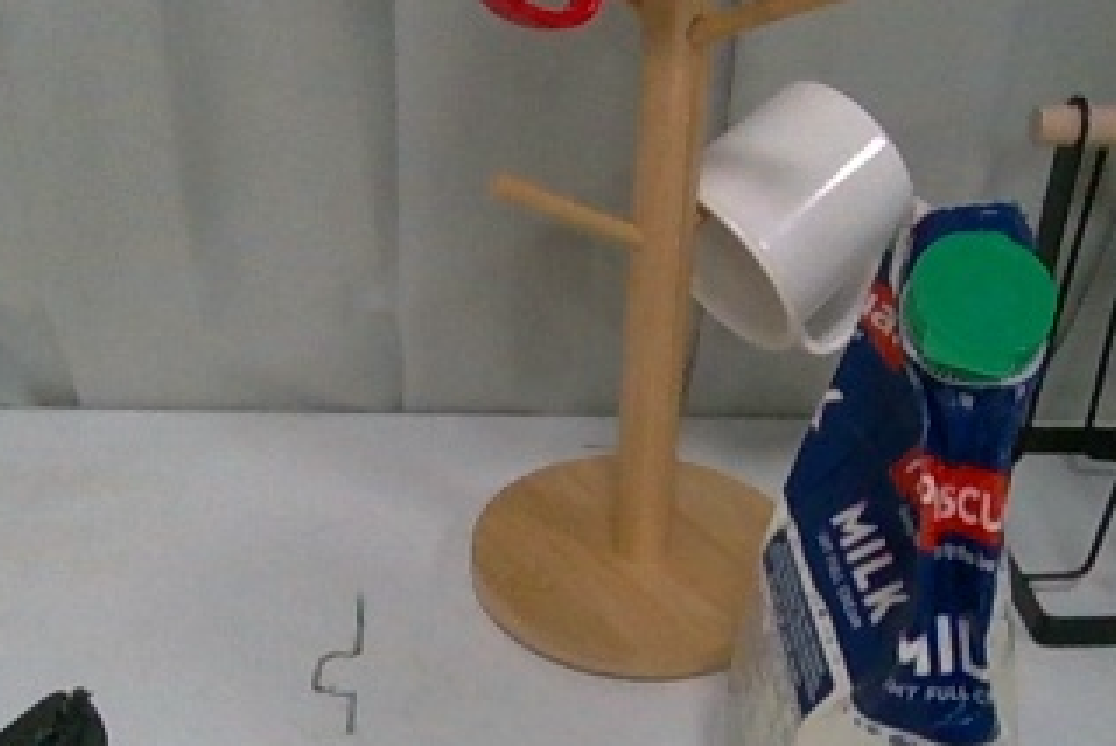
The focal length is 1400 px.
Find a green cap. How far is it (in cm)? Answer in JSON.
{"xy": [977, 295], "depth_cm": 28.9}
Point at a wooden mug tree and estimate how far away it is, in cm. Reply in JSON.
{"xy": [610, 558], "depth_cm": 51.7}
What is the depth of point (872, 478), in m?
0.360
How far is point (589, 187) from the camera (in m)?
0.543
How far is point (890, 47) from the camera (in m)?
0.507
